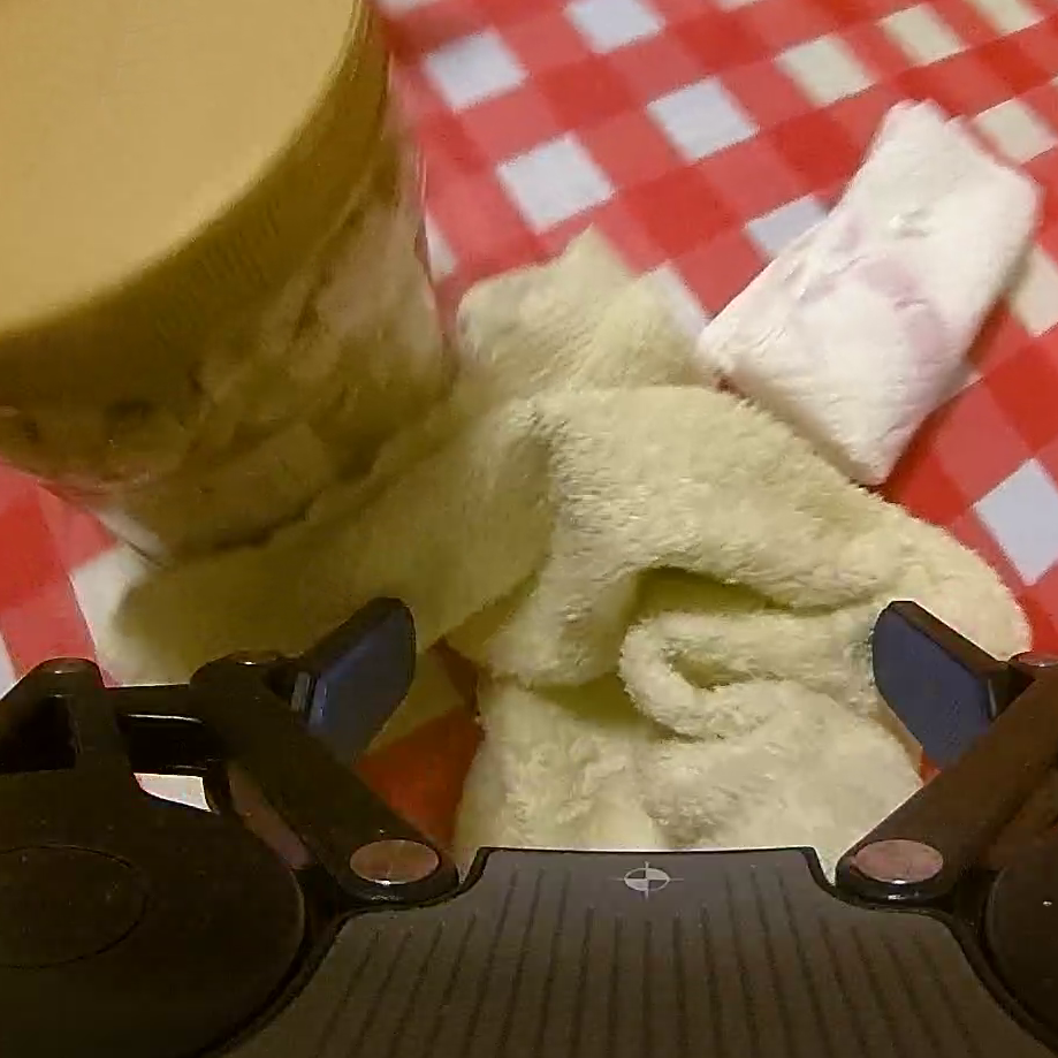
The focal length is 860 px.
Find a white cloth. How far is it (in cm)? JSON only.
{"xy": [854, 330], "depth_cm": 20.8}
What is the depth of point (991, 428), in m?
0.23
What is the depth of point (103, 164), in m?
0.08
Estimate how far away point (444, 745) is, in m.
0.18
